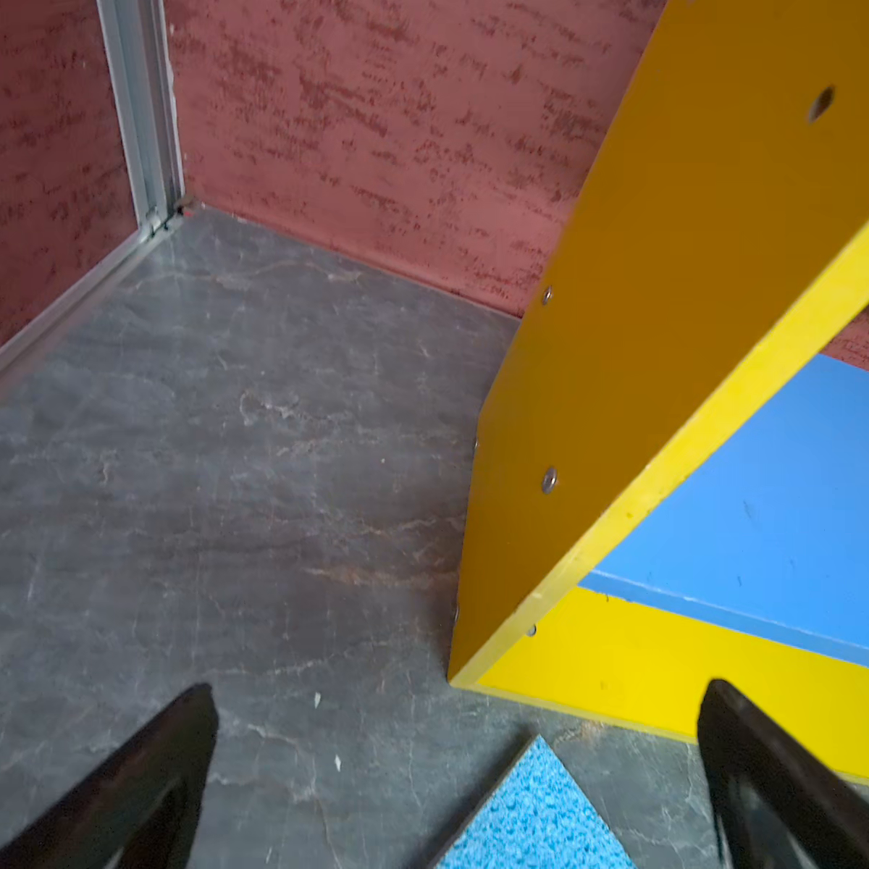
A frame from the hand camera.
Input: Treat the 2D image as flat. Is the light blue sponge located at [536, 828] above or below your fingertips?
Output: below
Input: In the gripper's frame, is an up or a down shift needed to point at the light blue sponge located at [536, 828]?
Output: down
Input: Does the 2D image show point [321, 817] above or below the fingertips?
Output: below
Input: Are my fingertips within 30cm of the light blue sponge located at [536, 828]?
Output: yes
